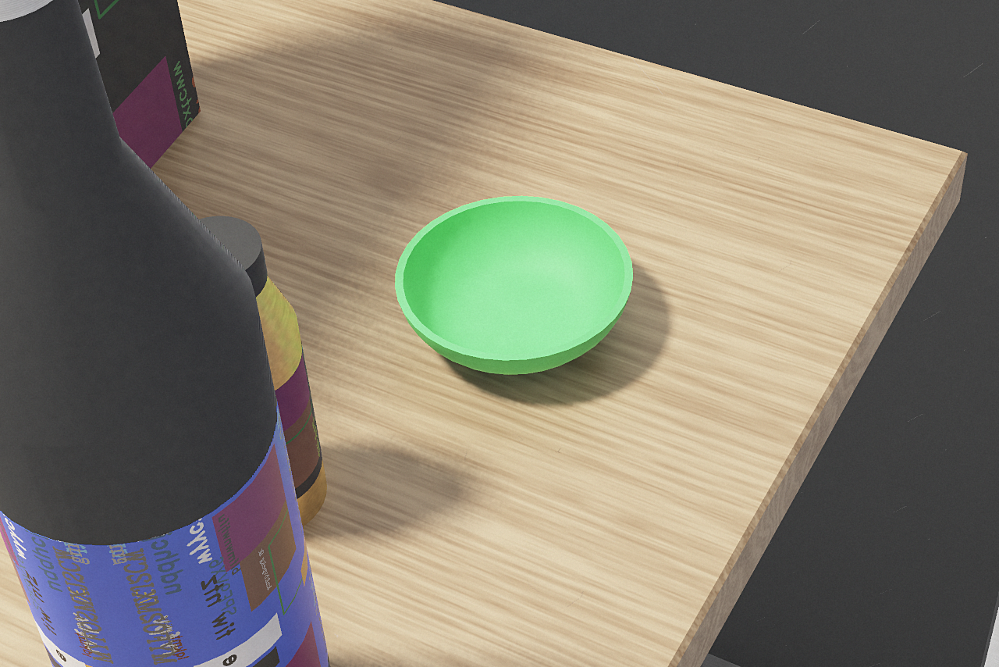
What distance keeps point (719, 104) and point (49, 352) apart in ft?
1.433

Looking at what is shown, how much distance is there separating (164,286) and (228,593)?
94 millimetres

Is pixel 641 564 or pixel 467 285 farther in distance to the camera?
pixel 467 285

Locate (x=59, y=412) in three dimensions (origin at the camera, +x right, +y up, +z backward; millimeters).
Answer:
(-98, -18, -405)

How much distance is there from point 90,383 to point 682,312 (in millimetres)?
330

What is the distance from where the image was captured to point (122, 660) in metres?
0.468

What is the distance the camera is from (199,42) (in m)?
0.828

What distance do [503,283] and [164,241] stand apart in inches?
12.02

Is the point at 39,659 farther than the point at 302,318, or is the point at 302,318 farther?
the point at 302,318

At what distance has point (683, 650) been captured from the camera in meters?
0.585

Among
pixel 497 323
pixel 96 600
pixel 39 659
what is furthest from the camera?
pixel 497 323

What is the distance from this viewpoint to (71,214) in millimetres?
389

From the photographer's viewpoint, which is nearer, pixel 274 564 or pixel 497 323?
pixel 274 564

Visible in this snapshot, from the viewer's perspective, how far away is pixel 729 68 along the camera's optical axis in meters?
1.199

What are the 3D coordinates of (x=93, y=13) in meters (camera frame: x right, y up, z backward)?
(-0.155, 0.122, -0.697)

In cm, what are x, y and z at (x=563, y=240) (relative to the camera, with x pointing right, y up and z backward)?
(2.5, 3.6, -70.3)

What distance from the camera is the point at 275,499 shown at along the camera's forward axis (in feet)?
1.518

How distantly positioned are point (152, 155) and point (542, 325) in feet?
0.636

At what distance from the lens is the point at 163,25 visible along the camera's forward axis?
29.36 inches

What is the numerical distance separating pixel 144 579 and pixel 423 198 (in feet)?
1.072

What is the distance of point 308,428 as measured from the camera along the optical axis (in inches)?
23.83

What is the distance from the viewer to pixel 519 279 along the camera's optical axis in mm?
702

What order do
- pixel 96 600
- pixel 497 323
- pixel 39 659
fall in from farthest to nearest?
pixel 497 323 > pixel 39 659 > pixel 96 600
